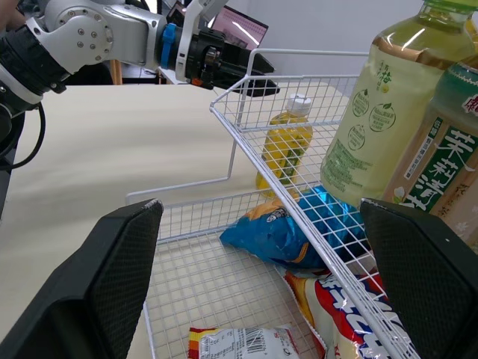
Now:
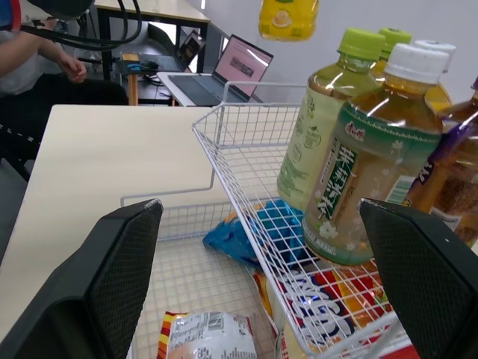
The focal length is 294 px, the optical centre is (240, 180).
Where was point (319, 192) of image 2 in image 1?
[401, 189]
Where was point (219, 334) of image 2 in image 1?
[261, 357]
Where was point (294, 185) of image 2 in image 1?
[351, 177]
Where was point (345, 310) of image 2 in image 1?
hidden
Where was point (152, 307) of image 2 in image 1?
[172, 322]
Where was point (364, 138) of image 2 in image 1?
out of view
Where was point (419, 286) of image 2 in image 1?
on the gripper
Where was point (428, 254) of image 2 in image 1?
on the gripper
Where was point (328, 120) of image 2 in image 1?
[410, 95]
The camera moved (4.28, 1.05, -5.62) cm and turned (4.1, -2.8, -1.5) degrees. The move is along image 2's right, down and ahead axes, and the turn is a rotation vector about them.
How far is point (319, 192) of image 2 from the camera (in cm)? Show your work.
In image 1: (401, 189)
Lens distortion: small
With the camera's turn undone = (401, 189) rotated by (-4.1, 2.8, 1.5) degrees = (421, 215)
Shift in x = 421 - 319 = 102 px
Pixels from centre = 421 - 240 = 181 px
Depth = (focal length * move right - pixels from centre * move ahead) / shift = (294 * 4.28 - 181 * (-5.62)) / 102 = (1258.32 - (-1017.22)) / 102 = 2275.54 / 102 = 22.3 cm
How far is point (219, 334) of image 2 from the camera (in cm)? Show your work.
In image 1: (261, 357)
Lens distortion: small
With the camera's turn undone = (261, 357) rotated by (-4.1, 2.8, 1.5) degrees = (272, 389)
Shift in y = 389 - 334 = 55 px
Pixels from centre = 389 - 180 = 209 px
Depth = (focal length * move down - pixels from centre * move ahead) / shift = (294 * 1.05 - 209 * (-5.62)) / 55 = (308.7 - (-1174.58)) / 55 = 1483.28 / 55 = 27.0 cm
